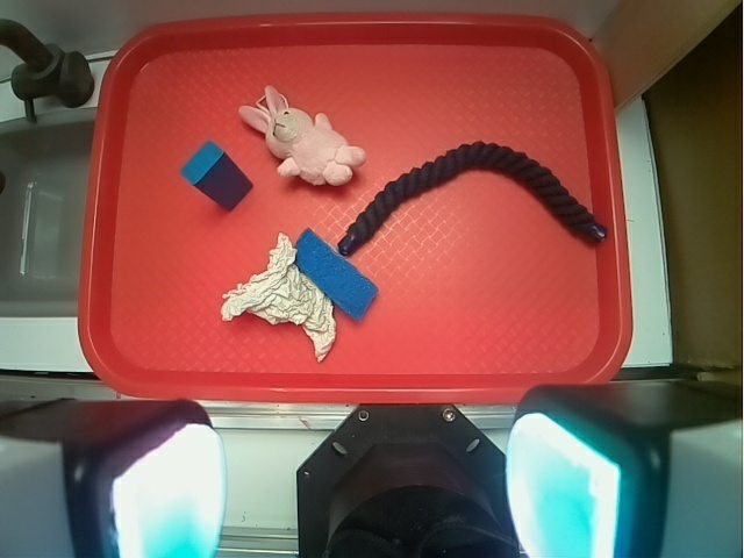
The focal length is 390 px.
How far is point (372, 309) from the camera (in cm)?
28.5
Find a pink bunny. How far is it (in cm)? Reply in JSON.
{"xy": [305, 145], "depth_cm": 26.7}
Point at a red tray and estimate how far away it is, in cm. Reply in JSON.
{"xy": [127, 337], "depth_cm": 28.9}
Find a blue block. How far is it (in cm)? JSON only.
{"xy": [216, 174], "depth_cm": 24.6}
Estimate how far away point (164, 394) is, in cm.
27.4
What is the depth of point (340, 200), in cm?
29.4
